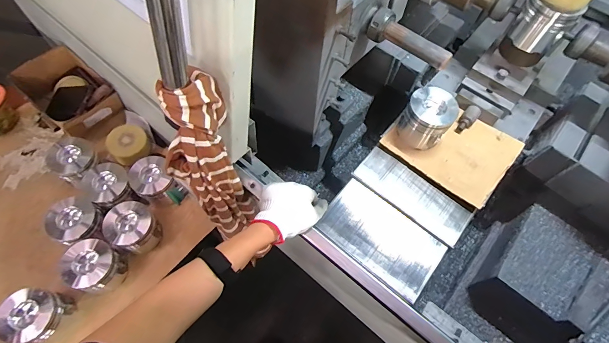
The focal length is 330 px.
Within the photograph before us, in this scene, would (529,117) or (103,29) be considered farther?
(103,29)

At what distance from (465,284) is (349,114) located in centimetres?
52.7

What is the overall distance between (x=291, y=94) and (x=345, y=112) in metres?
0.19

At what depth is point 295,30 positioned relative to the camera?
0.59 m

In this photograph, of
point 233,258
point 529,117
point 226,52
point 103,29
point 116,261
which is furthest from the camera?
point 103,29

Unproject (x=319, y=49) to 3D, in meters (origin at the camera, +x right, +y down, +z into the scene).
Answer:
(0.026, -0.212, 0.573)

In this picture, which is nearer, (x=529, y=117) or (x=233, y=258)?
(x=233, y=258)

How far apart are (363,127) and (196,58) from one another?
0.68m

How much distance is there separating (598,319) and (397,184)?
1.639 ft

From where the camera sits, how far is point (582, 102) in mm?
746

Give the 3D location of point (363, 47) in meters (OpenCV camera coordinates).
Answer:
(0.127, -0.263, 0.705)

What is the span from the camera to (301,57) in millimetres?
631

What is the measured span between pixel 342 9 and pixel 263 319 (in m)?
1.13

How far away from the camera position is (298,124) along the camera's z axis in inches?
32.07

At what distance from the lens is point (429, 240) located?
618mm

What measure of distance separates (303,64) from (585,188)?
2.120 ft

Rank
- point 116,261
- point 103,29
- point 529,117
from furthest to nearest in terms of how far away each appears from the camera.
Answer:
point 103,29 → point 529,117 → point 116,261

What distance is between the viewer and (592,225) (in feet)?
2.44

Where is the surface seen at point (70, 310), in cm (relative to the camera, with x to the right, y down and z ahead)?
(-45.1, 26.9, 63.9)

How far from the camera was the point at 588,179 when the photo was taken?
26.84 inches

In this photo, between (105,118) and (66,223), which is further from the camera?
(105,118)

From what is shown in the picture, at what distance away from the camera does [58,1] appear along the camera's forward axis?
34.18 inches

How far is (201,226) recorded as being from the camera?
764 millimetres
